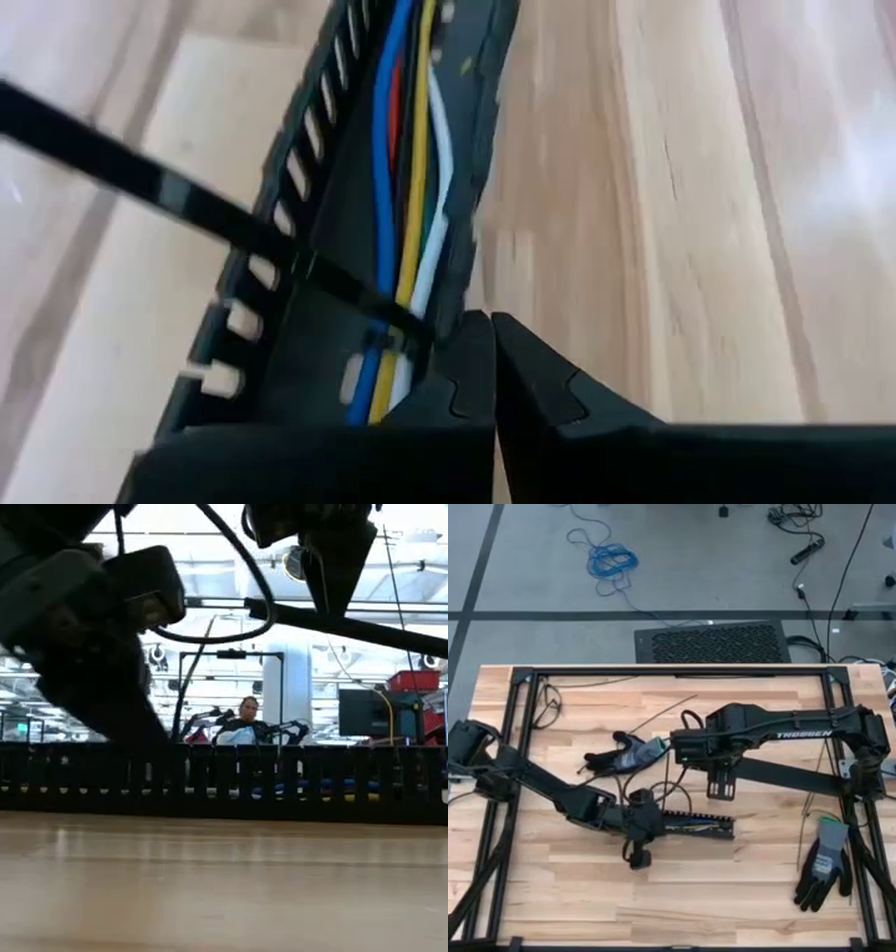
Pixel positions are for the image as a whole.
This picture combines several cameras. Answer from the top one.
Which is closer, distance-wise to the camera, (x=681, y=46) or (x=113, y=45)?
(x=113, y=45)

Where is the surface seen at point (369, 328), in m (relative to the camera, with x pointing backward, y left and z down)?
(-0.134, 0.024, 0.021)

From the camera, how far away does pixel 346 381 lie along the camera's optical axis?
0.129m

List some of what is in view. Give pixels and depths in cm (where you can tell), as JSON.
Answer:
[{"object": "black zip tie", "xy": [154, 189]}, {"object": "black slotted duct", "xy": [303, 223], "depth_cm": 13.7}]

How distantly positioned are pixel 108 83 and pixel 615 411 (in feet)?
0.628

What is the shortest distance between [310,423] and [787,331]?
15.7cm

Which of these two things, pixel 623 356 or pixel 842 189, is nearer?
pixel 623 356

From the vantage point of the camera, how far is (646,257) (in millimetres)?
157

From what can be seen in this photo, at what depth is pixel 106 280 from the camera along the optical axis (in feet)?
0.439

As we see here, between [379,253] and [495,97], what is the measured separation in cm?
8.0

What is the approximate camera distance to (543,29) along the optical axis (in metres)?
0.191

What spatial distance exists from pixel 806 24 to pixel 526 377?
0.246m

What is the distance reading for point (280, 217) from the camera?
126 millimetres

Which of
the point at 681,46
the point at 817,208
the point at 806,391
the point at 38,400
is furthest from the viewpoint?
the point at 681,46

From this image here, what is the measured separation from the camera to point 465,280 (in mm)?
139

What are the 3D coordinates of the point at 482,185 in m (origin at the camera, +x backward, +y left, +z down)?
(-0.157, -0.011, -0.025)

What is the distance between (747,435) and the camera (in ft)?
0.116

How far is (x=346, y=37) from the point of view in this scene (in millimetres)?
147
